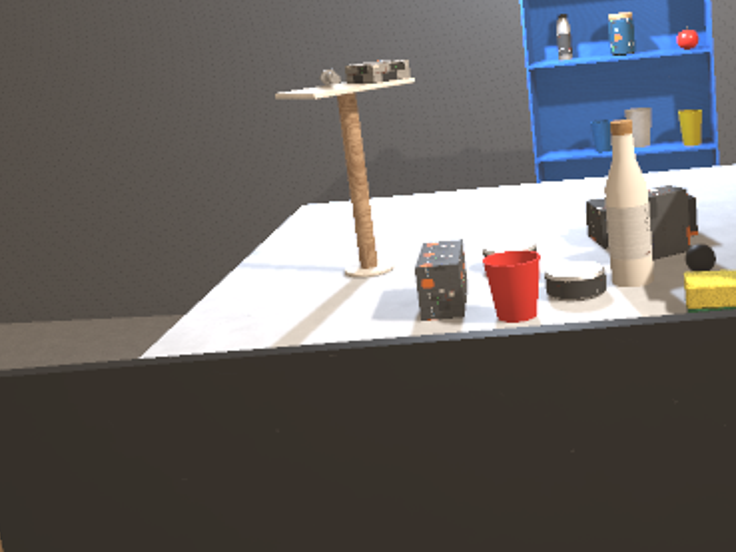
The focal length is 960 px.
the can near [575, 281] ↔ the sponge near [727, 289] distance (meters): 0.2
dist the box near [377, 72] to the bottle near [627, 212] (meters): 0.5
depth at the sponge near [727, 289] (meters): 1.2
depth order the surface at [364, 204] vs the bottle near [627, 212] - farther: surface at [364, 204]
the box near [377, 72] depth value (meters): 1.5
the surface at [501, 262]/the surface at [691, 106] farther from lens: surface at [691, 106]
